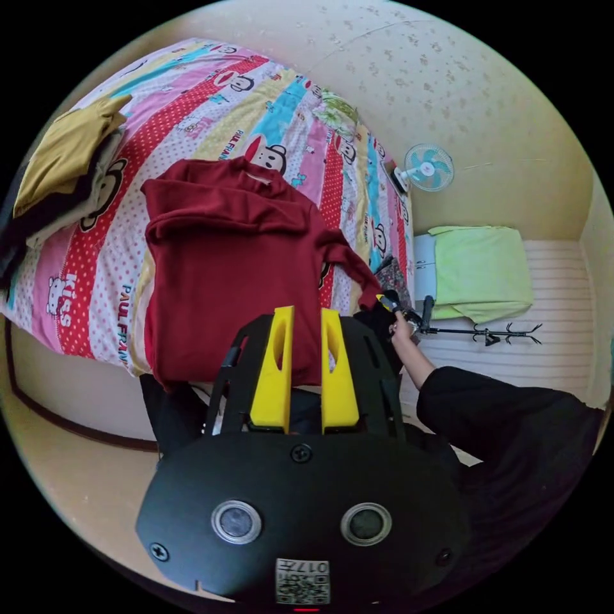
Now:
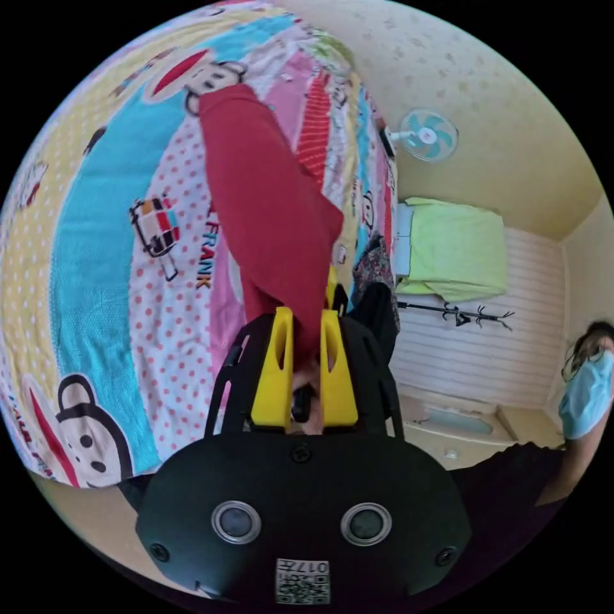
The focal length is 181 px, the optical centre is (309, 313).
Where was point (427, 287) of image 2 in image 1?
[455, 310]
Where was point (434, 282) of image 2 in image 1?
[461, 304]
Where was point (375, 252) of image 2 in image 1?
[388, 269]
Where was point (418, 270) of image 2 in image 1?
[445, 294]
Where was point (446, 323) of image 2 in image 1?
[477, 345]
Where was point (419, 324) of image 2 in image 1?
[451, 350]
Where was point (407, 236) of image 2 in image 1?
[432, 264]
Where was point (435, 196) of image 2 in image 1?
[453, 222]
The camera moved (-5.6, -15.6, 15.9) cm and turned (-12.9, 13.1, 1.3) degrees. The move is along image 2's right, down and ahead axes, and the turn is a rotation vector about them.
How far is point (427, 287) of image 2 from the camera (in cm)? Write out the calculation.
Same point in image 1: (455, 310)
Lens distortion: too large to triangulate
Depth by eye ≈ 145.1 cm
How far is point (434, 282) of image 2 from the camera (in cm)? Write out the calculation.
Same point in image 1: (461, 304)
Lens distortion: too large to triangulate
Depth by eye ≈ 137.8 cm
